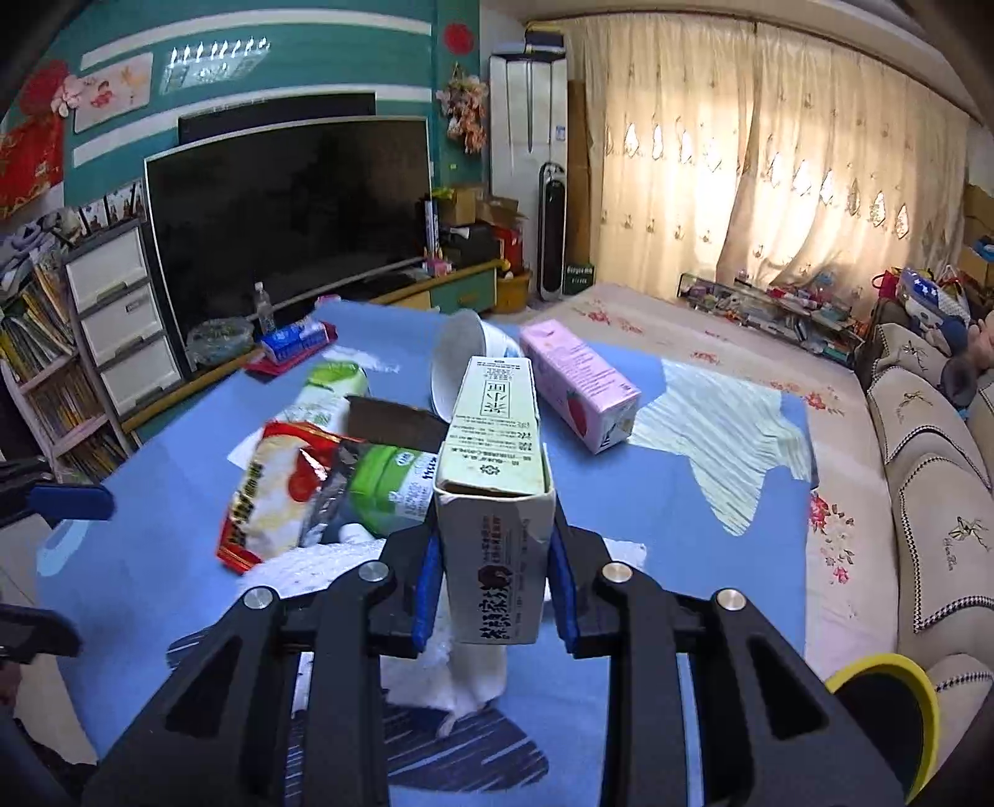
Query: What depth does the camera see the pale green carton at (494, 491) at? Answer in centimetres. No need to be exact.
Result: 9 cm
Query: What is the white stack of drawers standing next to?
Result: It stands between a shelf of books and the big television.
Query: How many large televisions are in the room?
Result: Just one.
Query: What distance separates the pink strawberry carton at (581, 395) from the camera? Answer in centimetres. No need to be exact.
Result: 28 cm
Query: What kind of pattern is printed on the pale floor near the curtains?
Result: It has clusters of red and pink flowers.
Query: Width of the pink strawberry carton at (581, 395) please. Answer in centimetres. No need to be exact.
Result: 6 cm
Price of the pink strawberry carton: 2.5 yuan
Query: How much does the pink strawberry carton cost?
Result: The pink strawberry carton costs 2.5 yuan.
